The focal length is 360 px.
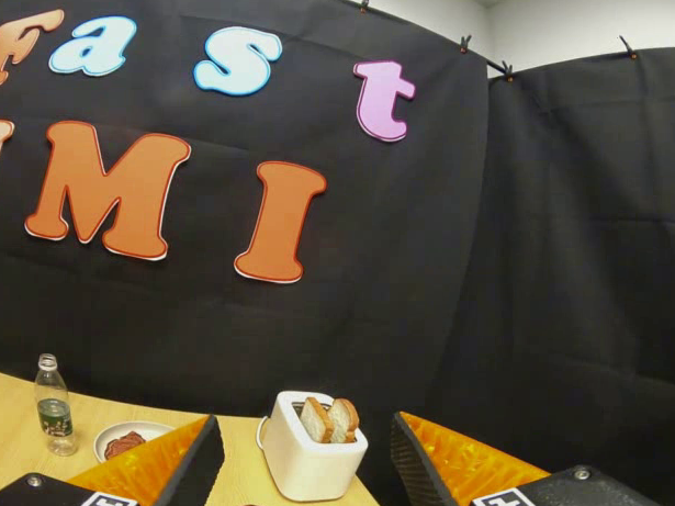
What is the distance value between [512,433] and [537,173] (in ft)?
2.688

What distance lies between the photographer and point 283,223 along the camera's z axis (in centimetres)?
84.3

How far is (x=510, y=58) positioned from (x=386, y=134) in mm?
1126

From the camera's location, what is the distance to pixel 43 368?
1.224 feet

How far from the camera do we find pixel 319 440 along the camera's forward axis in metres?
0.475

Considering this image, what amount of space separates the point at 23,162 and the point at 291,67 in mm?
745

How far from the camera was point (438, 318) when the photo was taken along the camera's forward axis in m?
1.039

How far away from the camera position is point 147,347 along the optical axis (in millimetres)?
735

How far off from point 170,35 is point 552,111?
3.751 ft

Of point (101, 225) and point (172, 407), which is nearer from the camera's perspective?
point (101, 225)

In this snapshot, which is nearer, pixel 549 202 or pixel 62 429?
pixel 62 429

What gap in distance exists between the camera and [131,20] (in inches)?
24.34

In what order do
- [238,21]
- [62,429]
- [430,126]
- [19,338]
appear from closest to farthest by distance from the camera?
[62,429] → [19,338] → [238,21] → [430,126]

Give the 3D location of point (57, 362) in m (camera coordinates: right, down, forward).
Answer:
(-0.701, 0.313, 0.636)

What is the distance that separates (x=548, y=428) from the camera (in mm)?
630

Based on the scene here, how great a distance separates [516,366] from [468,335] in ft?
0.648

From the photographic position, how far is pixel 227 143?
766 millimetres

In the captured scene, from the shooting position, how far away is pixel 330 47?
846 millimetres

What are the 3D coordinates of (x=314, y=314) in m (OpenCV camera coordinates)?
(-0.058, 0.180, 0.895)

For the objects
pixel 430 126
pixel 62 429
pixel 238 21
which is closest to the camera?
pixel 62 429

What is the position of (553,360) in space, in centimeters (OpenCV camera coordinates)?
(53.6, 28.9, 70.4)

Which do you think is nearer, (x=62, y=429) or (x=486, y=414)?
(x=62, y=429)

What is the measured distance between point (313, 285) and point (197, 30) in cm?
84.7
